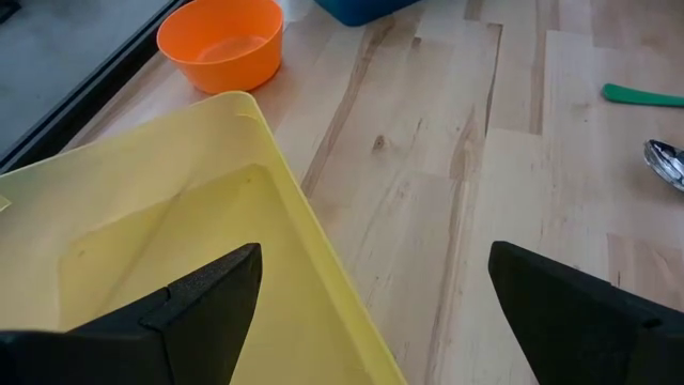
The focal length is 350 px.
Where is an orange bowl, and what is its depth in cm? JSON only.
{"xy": [219, 36], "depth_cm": 37.2}
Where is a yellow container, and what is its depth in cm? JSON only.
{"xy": [131, 209], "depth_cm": 26.7}
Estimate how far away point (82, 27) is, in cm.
205.9
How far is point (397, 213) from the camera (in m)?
0.254
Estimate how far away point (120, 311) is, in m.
0.064
